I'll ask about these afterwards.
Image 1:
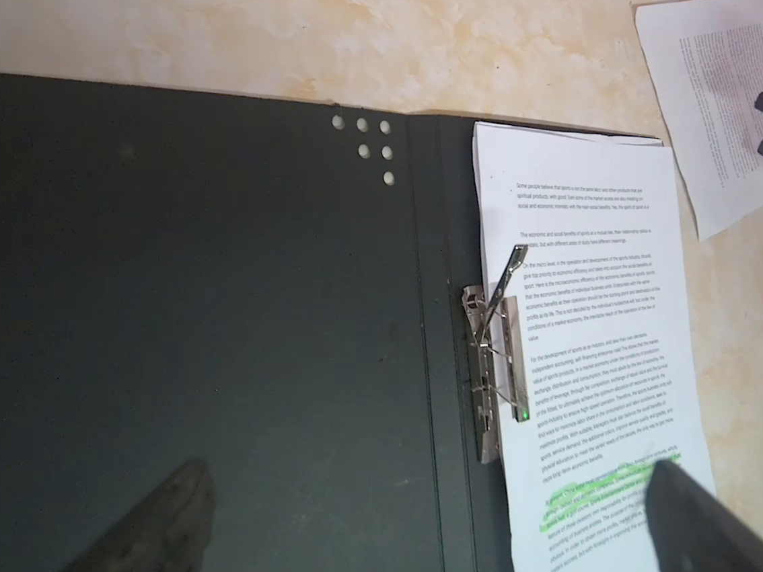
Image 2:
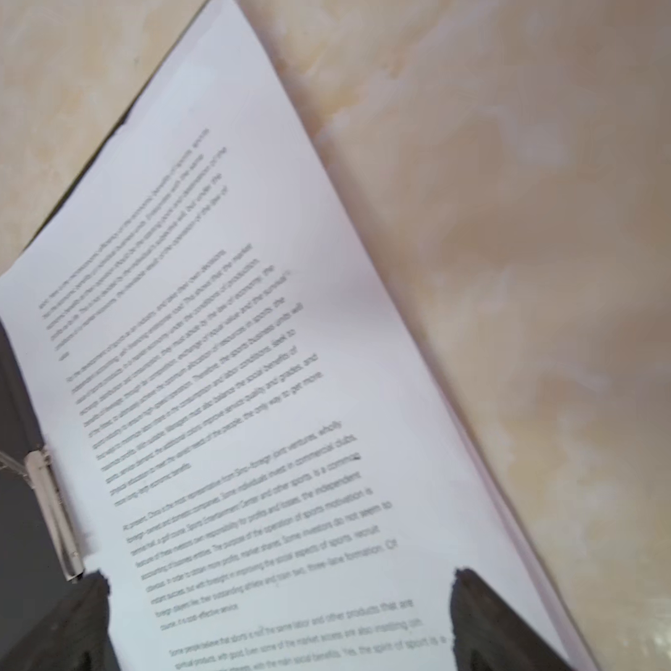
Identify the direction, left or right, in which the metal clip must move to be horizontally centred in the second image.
right
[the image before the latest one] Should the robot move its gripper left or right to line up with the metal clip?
right
